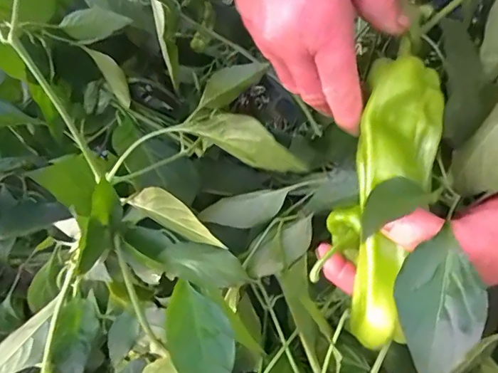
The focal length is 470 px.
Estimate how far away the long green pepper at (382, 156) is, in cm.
28.2
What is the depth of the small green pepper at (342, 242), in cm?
30.6
